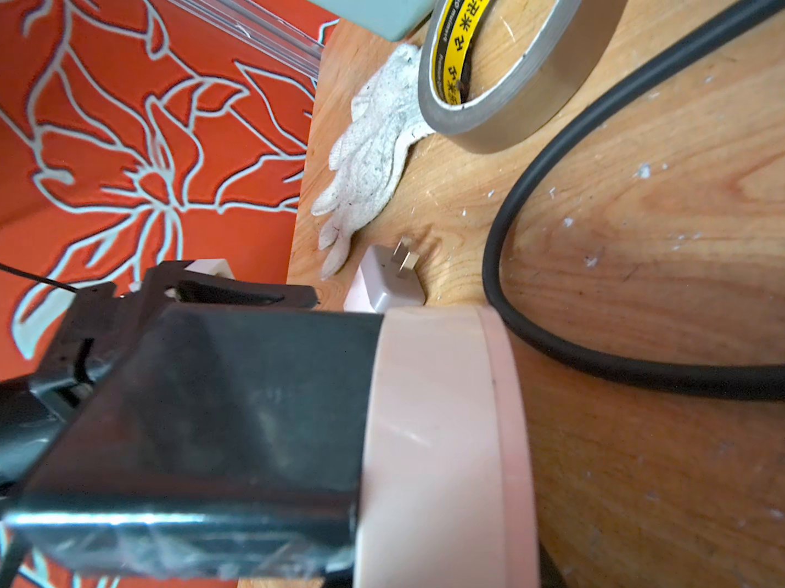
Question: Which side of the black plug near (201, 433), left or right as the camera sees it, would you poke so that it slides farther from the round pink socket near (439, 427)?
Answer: right

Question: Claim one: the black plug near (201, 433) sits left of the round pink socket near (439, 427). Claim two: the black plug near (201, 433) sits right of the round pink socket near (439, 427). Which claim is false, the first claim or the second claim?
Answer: the second claim

